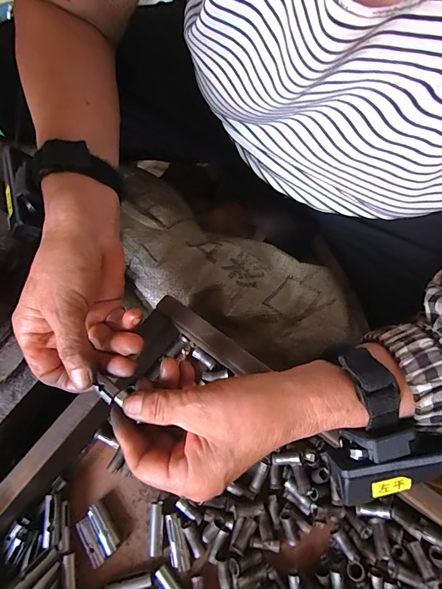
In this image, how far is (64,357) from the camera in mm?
238

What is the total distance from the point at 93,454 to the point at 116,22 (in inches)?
15.30

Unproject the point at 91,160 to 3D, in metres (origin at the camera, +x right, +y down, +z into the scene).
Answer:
(-0.099, -0.103, 0.267)

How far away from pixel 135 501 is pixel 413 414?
23.6 centimetres

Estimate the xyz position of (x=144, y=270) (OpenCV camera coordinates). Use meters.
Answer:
(-0.079, -0.025, 0.360)

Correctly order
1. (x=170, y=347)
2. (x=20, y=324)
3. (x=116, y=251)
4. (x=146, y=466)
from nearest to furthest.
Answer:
(x=146, y=466)
(x=20, y=324)
(x=116, y=251)
(x=170, y=347)

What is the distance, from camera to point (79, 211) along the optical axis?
0.804ft

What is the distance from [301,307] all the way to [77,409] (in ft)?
0.73

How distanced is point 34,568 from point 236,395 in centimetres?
22.1

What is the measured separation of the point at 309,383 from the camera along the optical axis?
218mm

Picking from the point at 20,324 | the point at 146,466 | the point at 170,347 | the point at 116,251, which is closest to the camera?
the point at 146,466

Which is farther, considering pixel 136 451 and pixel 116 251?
pixel 116 251

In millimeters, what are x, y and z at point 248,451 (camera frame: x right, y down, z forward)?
(16, 92, 205)

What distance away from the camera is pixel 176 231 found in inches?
14.71

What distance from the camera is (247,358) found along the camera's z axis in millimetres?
284

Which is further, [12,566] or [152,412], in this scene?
[12,566]

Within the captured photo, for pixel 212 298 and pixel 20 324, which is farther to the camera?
pixel 212 298

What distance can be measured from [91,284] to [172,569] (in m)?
0.23

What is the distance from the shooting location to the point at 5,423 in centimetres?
30.5

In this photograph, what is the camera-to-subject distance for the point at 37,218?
11.02 inches

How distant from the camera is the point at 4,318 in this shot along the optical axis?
0.985 ft

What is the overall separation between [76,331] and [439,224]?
33.5 centimetres

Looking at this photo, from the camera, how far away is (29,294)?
23.8 centimetres
